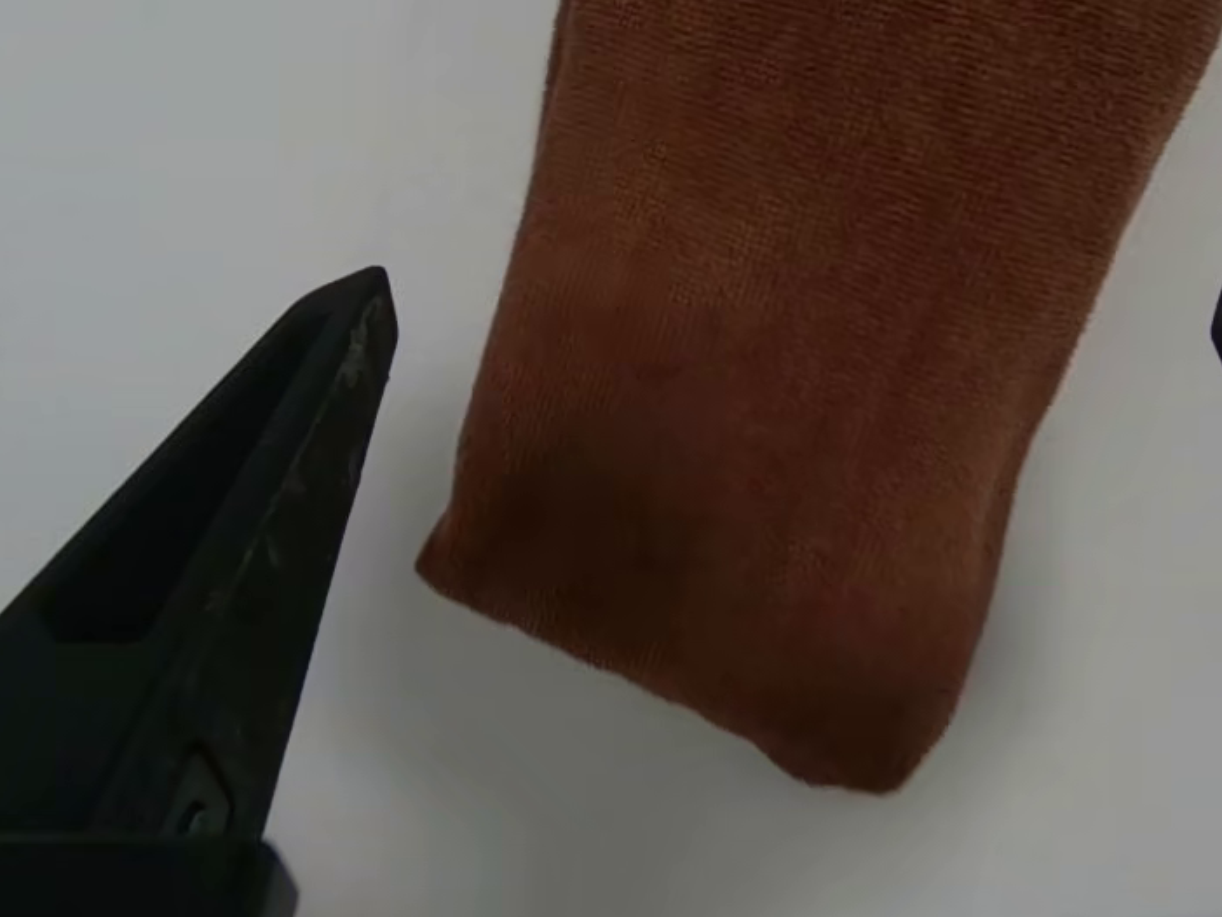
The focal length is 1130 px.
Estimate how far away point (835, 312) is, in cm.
16.7
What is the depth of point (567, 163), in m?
0.184
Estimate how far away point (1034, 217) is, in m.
0.158
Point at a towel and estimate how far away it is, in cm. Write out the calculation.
Pixel: (832, 253)
Endpoints: (546, 86), (1093, 304)
Apparent size = √((1093 − 546)² + (304 − 86)²) = 589 px
Physical size ≈ 9.3 cm
Depth = focal length × physical size ÷ apparent size = 1130 × 9.3 ÷ 589 = 17.8 cm
